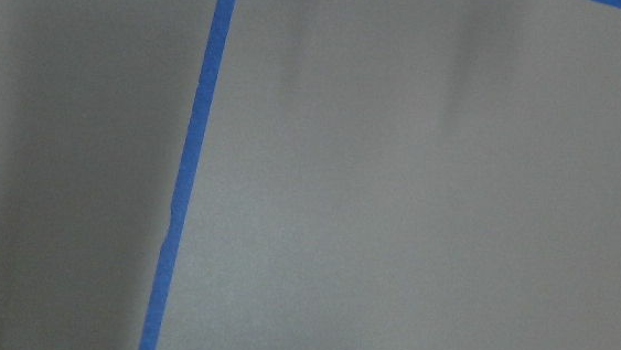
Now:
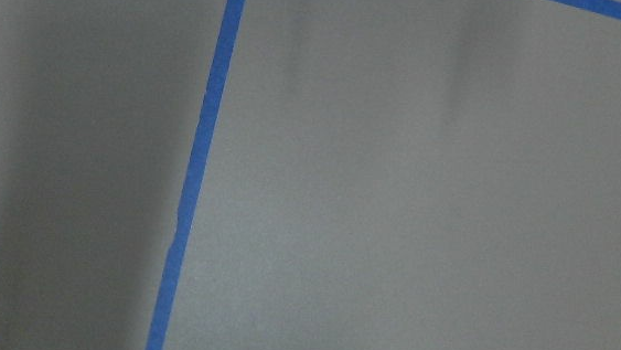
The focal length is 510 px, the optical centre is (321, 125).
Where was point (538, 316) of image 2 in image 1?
[537, 310]
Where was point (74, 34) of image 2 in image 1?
[63, 26]
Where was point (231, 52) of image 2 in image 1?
[223, 43]
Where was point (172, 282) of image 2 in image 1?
[166, 277]
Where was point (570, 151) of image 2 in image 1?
[570, 143]
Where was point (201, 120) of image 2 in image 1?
[194, 113]
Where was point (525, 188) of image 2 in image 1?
[524, 180]
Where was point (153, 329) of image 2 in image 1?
[147, 325]
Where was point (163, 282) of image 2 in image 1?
[157, 277]
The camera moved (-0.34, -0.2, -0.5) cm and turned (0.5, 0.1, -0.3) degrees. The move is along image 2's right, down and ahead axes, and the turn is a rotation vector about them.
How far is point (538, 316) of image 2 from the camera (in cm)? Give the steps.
Same point in image 1: (537, 310)
Lens distortion: small
Without the rotation = (537, 310) rotated by (-0.5, -0.1, 0.3) degrees = (536, 316)
Parallax in x = 536 - 538 = -2 px, too small to triangulate
Depth: about 32.8 cm
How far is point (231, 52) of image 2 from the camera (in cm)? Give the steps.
Same point in image 1: (223, 43)
Lens distortion: small
Without the rotation = (223, 43) rotated by (-0.5, -0.1, 0.3) degrees = (223, 47)
Parallax in x = 223 - 231 = -8 px, too small to triangulate
Depth: about 29.6 cm
